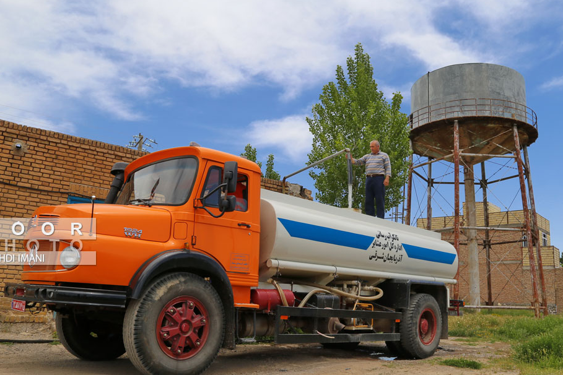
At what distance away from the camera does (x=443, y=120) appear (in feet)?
72.2

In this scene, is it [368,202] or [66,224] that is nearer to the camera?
[66,224]

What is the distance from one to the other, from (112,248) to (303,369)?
3.63m

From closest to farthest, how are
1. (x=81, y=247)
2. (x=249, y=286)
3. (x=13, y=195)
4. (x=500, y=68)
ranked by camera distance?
(x=81, y=247) → (x=249, y=286) → (x=13, y=195) → (x=500, y=68)

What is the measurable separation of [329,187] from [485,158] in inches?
346

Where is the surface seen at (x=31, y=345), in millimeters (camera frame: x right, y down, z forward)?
(-4427, 2800, 9207)

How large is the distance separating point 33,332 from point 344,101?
1339cm

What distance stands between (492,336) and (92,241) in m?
12.2

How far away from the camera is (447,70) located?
23319mm

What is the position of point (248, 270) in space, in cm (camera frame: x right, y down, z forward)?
(-46, 113, 714)

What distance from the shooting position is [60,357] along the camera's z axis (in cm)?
797

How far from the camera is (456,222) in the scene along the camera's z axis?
2041cm

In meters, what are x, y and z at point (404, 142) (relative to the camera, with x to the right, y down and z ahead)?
(4.58, -1.67, 19.32)

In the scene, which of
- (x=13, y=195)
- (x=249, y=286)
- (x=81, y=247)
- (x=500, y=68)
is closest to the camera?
(x=81, y=247)

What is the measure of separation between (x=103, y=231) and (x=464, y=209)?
111 ft

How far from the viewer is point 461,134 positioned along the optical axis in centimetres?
2247

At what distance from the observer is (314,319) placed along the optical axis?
815 centimetres

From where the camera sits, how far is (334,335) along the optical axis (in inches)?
331

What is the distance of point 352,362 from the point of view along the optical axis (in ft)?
28.7

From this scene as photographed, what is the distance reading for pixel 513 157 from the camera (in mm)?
21593

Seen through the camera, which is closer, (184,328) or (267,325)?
(184,328)

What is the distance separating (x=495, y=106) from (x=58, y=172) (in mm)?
18018

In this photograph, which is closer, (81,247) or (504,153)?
(81,247)
